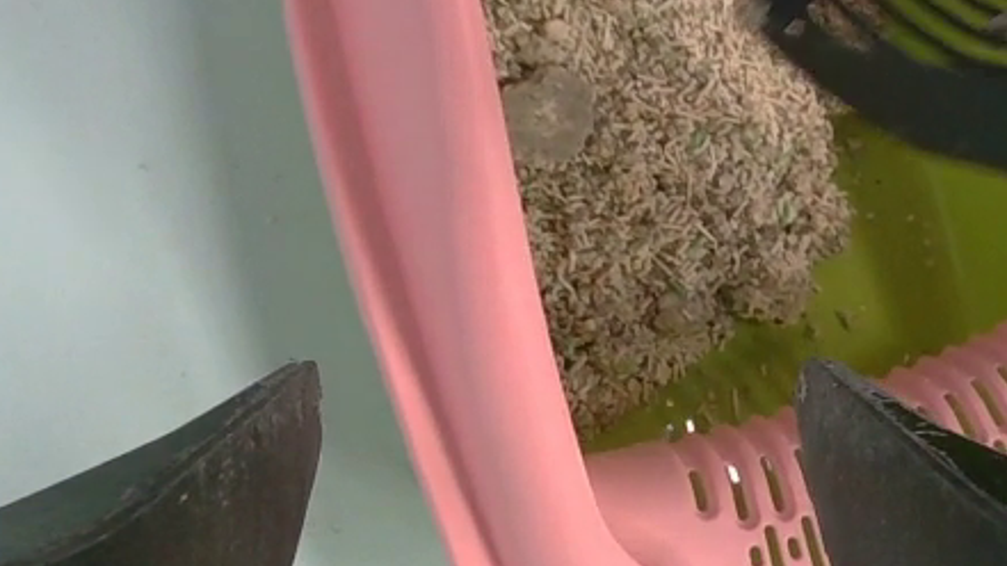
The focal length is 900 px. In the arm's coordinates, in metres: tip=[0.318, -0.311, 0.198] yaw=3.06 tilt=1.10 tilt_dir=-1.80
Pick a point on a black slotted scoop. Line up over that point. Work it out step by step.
Black slotted scoop: pixel (987, 5)
Going straight down, the gripper lands at: (471, 389)
Gap right in the picture ≈ 0.111 m
Gap up in the picture ≈ 0.087 m
Picture right, in the arm's axes = (cos(yaw), sin(yaw)) = (cos(3.06), sin(3.06)) = (-0.997, 0.082)
Picture up, in the arm's axes = (-sin(yaw), cos(yaw)) = (-0.082, -0.997)
Move = gap right · picture right + gap up · picture up = 0.111 · (-0.997, 0.082) + 0.087 · (-0.082, -0.997) = (-0.118, -0.078) m
Target = tip + move = (0.318, -0.311) + (-0.118, -0.078) = (0.200, -0.389) m
Length of the move = √((-0.118)² + (-0.078)²) = 0.141 m
Lined up before the move (within 0.02 m)? 0.141 ≥ 0.02, so no
